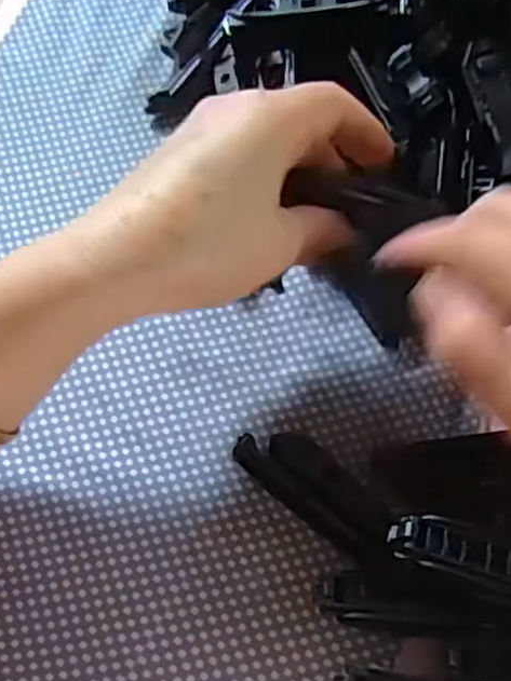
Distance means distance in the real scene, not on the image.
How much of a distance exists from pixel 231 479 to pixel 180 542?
3.5cm

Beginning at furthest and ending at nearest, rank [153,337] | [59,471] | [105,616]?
[153,337] > [59,471] > [105,616]

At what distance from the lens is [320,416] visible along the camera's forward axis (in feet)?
1.017

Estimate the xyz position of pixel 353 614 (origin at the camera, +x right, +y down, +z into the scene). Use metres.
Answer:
(0.036, 0.102, 0.251)

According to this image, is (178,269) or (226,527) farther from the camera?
(226,527)

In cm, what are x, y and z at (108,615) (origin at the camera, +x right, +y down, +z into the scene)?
(-5.9, 11.1, 26.4)

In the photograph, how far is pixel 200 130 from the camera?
9.72 inches

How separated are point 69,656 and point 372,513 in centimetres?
13.2

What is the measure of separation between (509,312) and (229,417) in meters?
0.127

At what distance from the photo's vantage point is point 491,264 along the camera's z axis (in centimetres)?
23.1

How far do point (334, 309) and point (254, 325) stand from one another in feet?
0.124

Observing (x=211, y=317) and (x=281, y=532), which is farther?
(x=211, y=317)

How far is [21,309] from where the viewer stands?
222 millimetres

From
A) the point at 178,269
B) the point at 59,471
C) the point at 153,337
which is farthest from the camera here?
the point at 153,337

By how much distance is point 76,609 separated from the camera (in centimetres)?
26.5

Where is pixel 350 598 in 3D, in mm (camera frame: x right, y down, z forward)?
(35, 96, 253)

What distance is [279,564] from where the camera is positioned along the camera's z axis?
10.96 inches

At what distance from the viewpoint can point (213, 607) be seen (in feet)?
0.879

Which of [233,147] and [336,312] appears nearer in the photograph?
[233,147]

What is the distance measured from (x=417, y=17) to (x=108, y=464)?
25.1cm

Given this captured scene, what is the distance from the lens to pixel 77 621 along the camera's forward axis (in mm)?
262

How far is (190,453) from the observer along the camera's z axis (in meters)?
0.298

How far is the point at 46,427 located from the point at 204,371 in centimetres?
7.5
